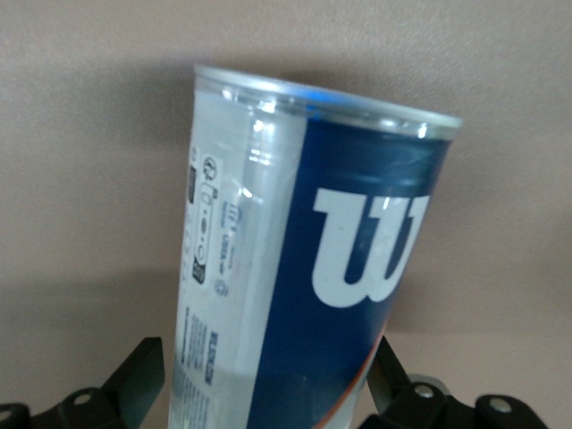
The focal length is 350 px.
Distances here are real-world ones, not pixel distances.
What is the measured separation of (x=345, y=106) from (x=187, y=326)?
8.1cm

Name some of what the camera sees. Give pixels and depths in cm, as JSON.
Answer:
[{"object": "tube", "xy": [264, 376], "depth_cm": 10.2}]

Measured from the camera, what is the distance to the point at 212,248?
0.096 metres

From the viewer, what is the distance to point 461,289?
0.156m

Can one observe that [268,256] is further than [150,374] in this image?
No

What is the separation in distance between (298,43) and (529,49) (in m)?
0.081

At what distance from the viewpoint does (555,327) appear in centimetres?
15.9

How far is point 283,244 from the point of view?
0.090 metres

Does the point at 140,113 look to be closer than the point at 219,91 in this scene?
No

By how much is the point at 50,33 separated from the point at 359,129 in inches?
5.00

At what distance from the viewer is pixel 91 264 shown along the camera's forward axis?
0.548 ft

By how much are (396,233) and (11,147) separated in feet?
0.533

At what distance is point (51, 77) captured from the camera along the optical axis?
0.136m

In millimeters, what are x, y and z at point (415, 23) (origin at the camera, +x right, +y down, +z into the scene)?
(44, -67, 120)

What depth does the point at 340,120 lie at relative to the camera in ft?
0.270

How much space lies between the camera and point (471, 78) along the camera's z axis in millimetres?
125

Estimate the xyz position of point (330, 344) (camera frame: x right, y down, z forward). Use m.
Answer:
(0.013, 0.038, 0.102)

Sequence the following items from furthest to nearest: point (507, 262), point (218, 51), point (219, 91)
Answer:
point (507, 262) > point (218, 51) > point (219, 91)
